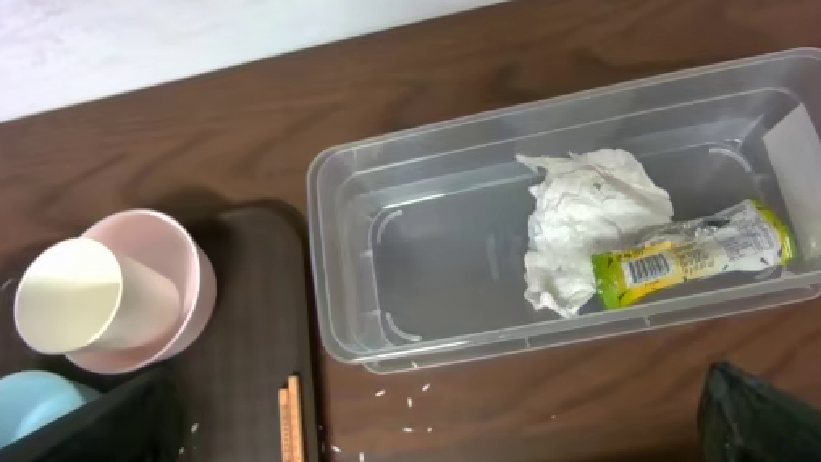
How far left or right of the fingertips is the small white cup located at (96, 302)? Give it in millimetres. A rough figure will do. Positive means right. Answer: -220
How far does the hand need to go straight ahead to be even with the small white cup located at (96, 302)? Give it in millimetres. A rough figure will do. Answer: 213
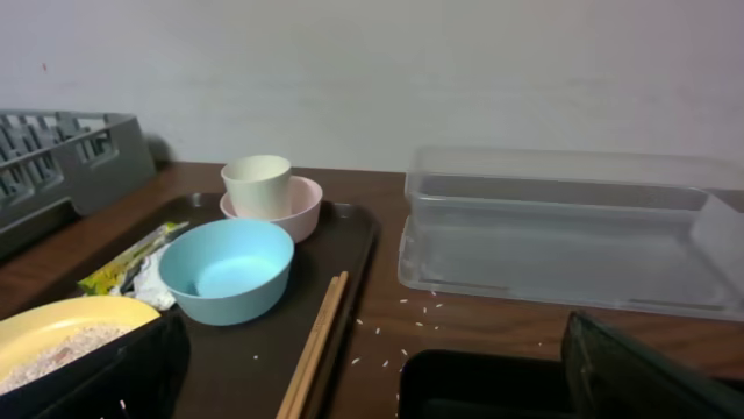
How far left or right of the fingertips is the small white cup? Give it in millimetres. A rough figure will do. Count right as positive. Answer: -122
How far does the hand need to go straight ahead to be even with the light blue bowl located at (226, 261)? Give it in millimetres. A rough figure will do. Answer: 258
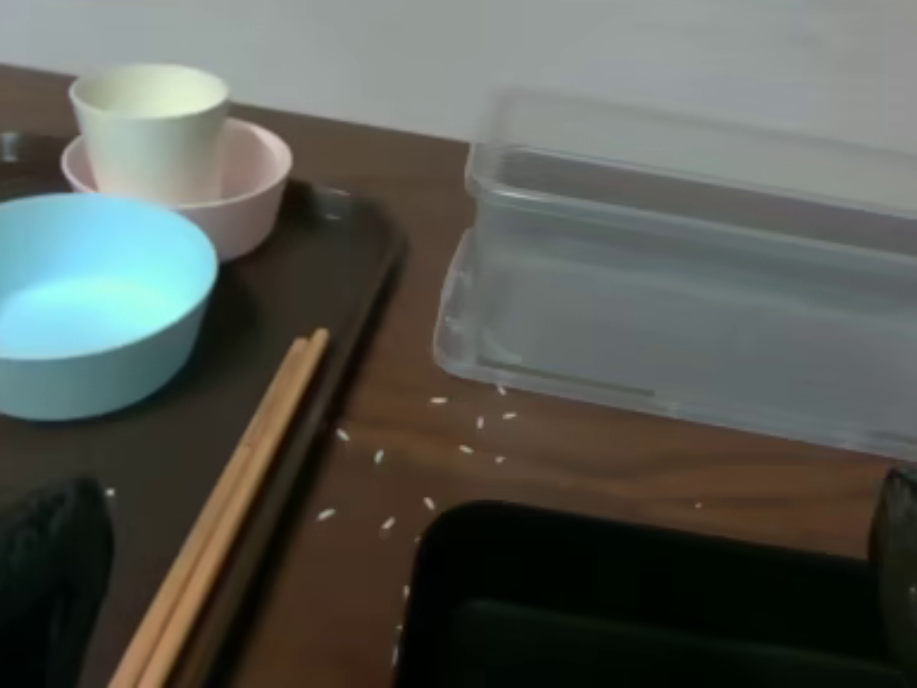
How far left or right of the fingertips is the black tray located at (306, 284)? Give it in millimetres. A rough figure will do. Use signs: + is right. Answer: -94
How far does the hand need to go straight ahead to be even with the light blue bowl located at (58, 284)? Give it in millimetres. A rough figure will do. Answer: 249
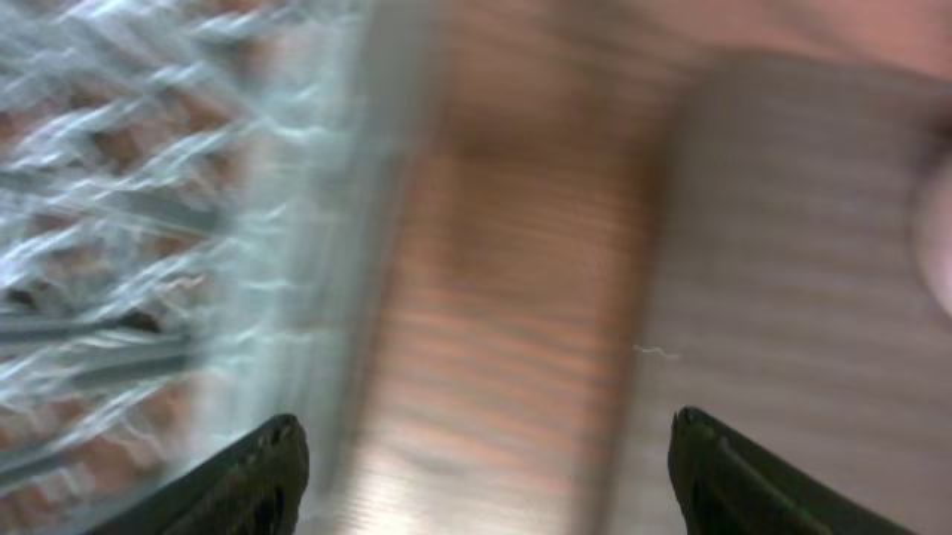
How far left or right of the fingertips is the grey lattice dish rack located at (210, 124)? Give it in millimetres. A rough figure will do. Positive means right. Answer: -121
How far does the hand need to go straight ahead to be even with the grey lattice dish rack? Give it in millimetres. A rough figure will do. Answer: 152
